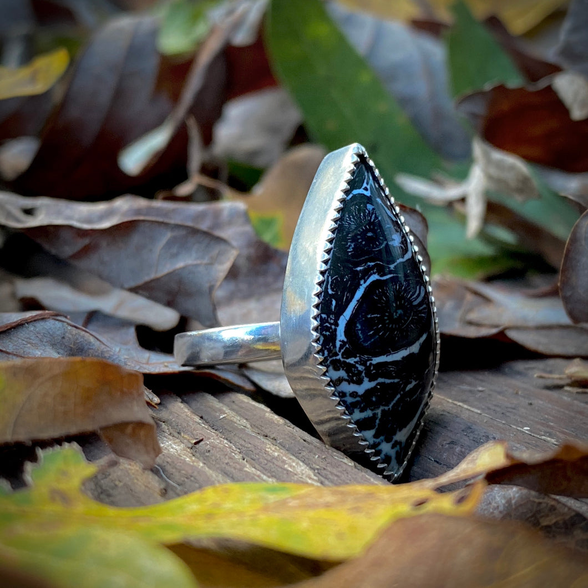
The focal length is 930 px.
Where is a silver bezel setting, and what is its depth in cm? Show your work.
Position in the image: (310, 300)
Edges: (324, 159), (339, 449)
Apparent span = sqrt((339 - 324)^2 + (449 - 159)^2) = 290 px
Real span ≈ 3.7 cm
Distance = focal length * real span / apparent span = 930 * 3.7 / 290 = 11.9 cm
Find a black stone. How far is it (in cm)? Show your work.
Position in the image: (375, 321)
Edges: (361, 161), (392, 469)
Apparent span = sqrt((392 - 361)^2 + (469 - 161)^2) = 310 px
Real span ≈ 4.0 cm
Distance = focal length * real span / apparent span = 930 * 4.0 / 310 = 12.0 cm
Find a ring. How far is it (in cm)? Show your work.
Position in the image: (348, 320)
Edges: (336, 150), (355, 459)
Apparent span = sqrt((355 - 336)^2 + (459 - 150)^2) = 310 px
Real span ≈ 4.0 cm
Distance = focal length * real span / apparent span = 930 * 4.0 / 310 = 12.0 cm
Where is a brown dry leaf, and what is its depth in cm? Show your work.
Position in the image: (127, 113)
Edges: (23, 192), (242, 12)
Apparent span = sqrt((242 - 23)^2 + (192 - 12)^2) = 283 px
Real span ≈ 5.7 cm
Distance = focal length * real span / apparent span = 930 * 5.7 / 283 = 18.7 cm
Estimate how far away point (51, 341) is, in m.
0.121
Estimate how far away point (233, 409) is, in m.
0.125
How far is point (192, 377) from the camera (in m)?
0.132
